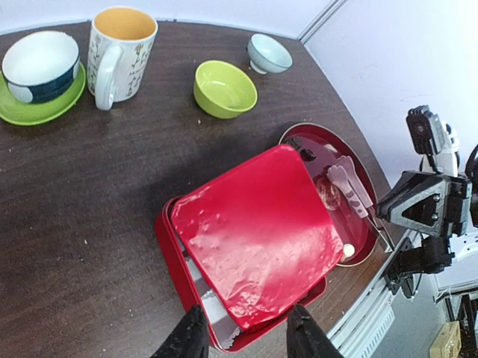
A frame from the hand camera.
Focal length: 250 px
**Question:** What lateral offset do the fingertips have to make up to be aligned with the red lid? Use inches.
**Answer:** My estimate is 0.4 in right.

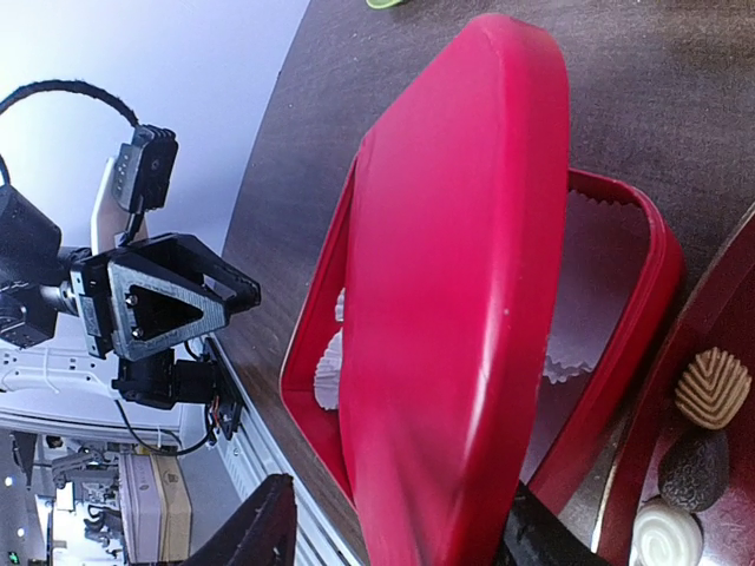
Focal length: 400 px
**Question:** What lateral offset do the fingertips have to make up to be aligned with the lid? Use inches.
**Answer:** My estimate is 0.5 in right.

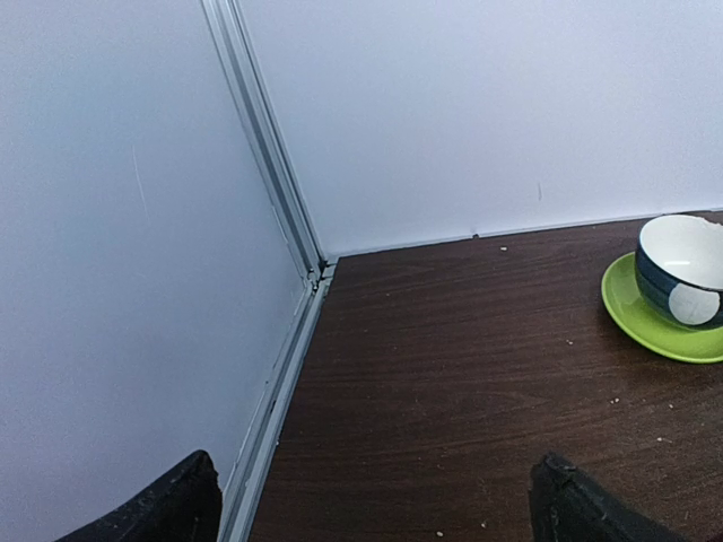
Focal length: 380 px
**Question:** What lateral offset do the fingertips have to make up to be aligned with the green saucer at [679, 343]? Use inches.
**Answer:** My estimate is 9.5 in right.

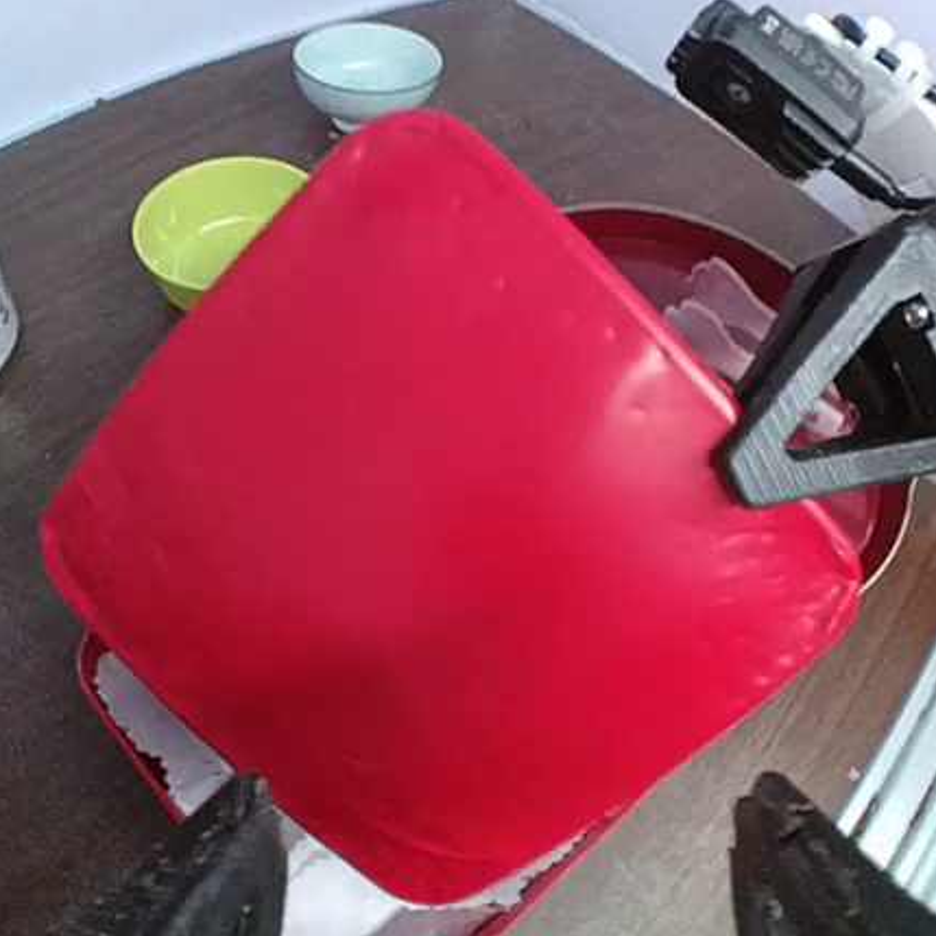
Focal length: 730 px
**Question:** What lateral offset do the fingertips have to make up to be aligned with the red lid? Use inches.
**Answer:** My estimate is 1.0 in left.

